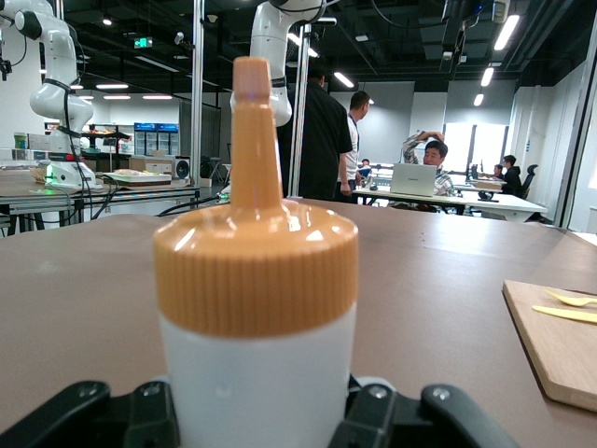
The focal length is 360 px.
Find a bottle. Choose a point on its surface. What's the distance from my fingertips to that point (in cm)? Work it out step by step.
Where the fingertips would meet: pixel (277, 357), depth ≈ 16.4 cm
Bottle: pixel (256, 271), depth ≈ 7.6 cm
Ahead = object depth - fingertip depth = 7.6 - 16.4 = -8.8 cm
Right of the fingertips ≈ 0.1 cm
Down from the fingertips ≈ -5.0 cm
Distance = √(ahead² + right² + down²) = √((-8.8)² + 0.1² + (-5.0)²) = 10.1 cm
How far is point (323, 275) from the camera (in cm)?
8.1
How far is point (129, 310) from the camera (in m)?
0.42
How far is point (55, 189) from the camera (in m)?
1.50
